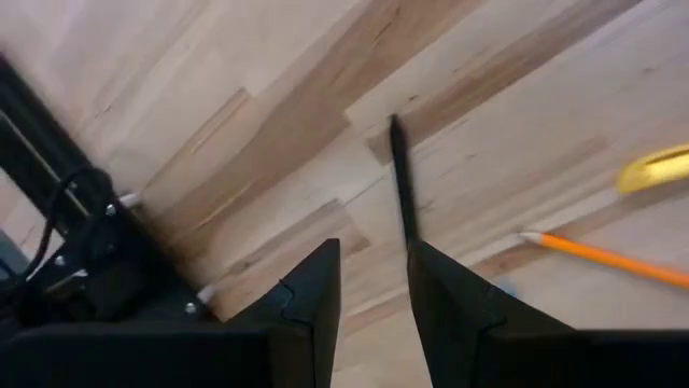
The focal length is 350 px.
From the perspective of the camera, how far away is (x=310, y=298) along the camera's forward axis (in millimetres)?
68

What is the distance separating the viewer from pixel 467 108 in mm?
203

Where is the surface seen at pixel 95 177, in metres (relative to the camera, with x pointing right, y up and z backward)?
(-0.221, 0.017, -0.303)

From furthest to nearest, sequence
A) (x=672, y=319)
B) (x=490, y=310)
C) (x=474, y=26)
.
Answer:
1. (x=672, y=319)
2. (x=474, y=26)
3. (x=490, y=310)

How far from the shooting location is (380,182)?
234mm

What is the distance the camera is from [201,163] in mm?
271

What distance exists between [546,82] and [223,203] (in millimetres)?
235

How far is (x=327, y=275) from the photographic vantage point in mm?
78

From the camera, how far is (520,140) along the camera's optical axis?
200mm

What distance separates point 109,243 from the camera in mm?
294

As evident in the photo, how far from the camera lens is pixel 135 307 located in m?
0.29

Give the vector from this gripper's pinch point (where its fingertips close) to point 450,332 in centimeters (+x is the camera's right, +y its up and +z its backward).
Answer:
(1.1, -0.9, 3.8)

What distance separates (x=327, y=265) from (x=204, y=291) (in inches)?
10.68

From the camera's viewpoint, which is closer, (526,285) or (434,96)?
(434,96)

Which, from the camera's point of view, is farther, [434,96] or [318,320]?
[434,96]

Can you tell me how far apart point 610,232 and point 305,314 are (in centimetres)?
21.6

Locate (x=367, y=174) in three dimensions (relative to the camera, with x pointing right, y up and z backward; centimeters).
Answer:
(1.4, 1.5, -23.5)

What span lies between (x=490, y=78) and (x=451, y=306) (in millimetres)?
162

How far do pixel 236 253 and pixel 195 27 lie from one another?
17.3 centimetres

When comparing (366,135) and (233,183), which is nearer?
(366,135)

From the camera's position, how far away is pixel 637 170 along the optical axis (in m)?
0.18

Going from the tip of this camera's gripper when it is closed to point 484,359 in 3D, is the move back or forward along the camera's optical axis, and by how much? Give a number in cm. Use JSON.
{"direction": "back", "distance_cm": 5.1}

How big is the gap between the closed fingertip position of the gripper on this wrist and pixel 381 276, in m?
0.16

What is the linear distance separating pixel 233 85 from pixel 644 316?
0.30 meters

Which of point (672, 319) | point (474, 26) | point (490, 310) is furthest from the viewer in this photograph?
point (672, 319)

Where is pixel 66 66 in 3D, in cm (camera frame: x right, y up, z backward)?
(-22.5, 10.5, -27.7)

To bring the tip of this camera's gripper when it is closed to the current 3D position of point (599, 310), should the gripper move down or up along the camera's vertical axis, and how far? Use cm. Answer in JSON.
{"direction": "down", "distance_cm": 5.4}
